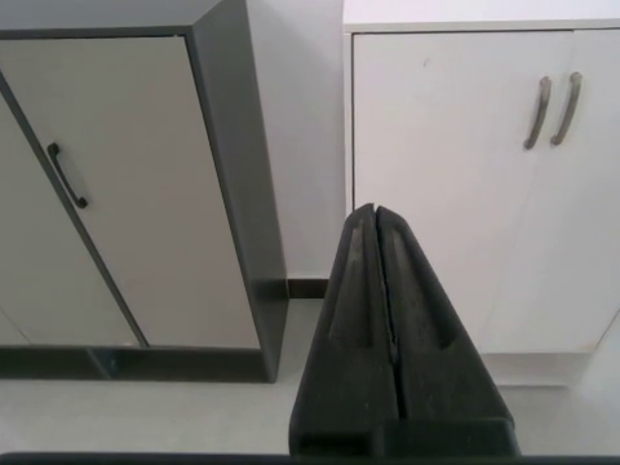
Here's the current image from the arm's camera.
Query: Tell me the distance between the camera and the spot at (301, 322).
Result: 1245 millimeters
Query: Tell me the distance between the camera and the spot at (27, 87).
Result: 619 millimeters
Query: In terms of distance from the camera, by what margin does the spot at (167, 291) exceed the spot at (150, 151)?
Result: 220 millimeters
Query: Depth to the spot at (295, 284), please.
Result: 1303 millimeters
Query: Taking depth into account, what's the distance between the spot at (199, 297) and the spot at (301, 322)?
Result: 423 millimeters
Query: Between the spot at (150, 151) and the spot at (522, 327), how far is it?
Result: 803 millimeters
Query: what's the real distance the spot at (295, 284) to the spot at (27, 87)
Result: 846 millimeters
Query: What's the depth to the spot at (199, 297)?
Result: 896 millimeters
